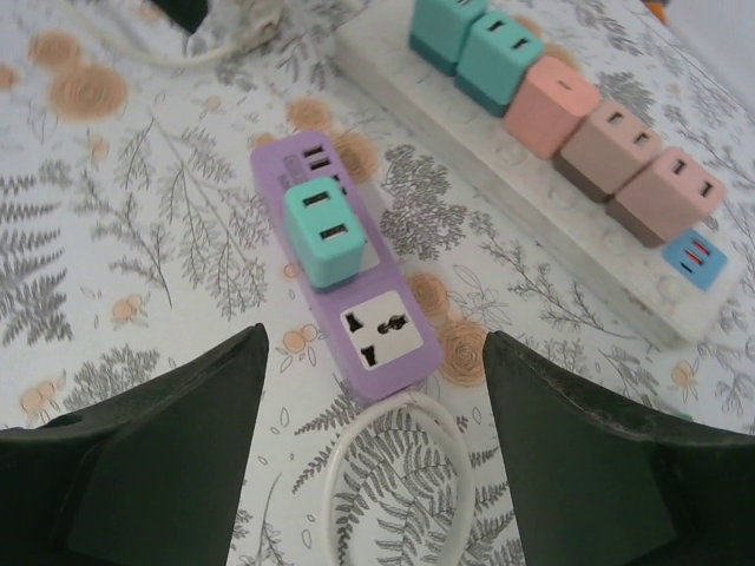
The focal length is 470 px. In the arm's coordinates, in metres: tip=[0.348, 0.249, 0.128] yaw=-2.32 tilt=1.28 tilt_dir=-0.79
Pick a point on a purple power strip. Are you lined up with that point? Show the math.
Purple power strip: at (383, 347)
Where the gripper would land if lowered straight down: (350, 389)
Offset right in the image ≈ 0.017 m
Offset up in the image ≈ 0.021 m
Image right, in the arm's axes = (cos(yaw), sin(yaw)) = (cos(-2.32), sin(-2.32)) = (-0.681, -0.732)
Image up, in the arm's axes = (-sin(yaw), cos(yaw)) = (0.732, -0.681)
Move = offset right × image right + offset up × image up = 0.017 × (-0.681, -0.732) + 0.021 × (0.732, -0.681) = (0.004, -0.027) m
Target = tip + move = (0.348, 0.249) + (0.004, -0.027) = (0.352, 0.222) m
Distance to move = √(0.004² + (-0.027)²) = 0.027 m
Lined up (within 0.02 m)? 0.027 ≥ 0.02, so no
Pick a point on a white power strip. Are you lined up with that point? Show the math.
White power strip: at (630, 276)
Where the gripper would land if lowered straight down: (350, 389)
Offset right in the image ≈ 0.164 m
Offset up in the image ≈ 0.070 m
Image right, in the arm's axes = (cos(yaw), sin(yaw)) = (cos(-2.32), sin(-2.32)) = (-0.681, -0.732)
Image up, in the arm's axes = (-sin(yaw), cos(yaw)) = (0.732, -0.681)
Move = offset right × image right + offset up × image up = 0.164 × (-0.681, -0.732) + 0.070 × (0.732, -0.681) = (-0.060, -0.168) m
Target = tip + move = (0.348, 0.249) + (-0.060, -0.168) = (0.288, 0.081) m
Distance to move = √((-0.060)² + (-0.168)²) = 0.178 m
Lined up (within 0.02 m)? 0.178 ≥ 0.02, so no
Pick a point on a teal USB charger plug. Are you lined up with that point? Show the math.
Teal USB charger plug: at (441, 22)
Where the gripper would land if lowered straight down: (350, 389)
Offset right in the image ≈ 0.044 m
Offset up in the image ≈ 0.211 m
Image right, in the arm's axes = (cos(yaw), sin(yaw)) = (cos(-2.32), sin(-2.32)) = (-0.681, -0.732)
Image up, in the arm's axes = (-sin(yaw), cos(yaw)) = (0.732, -0.681)
Move = offset right × image right + offset up × image up = 0.044 × (-0.681, -0.732) + 0.211 × (0.732, -0.681) = (0.124, -0.176) m
Target = tip + move = (0.348, 0.249) + (0.124, -0.176) = (0.472, 0.073) m
Distance to move = √(0.124² + (-0.176)²) = 0.215 m
Lined up (within 0.02 m)? 0.215 ≥ 0.02, so no
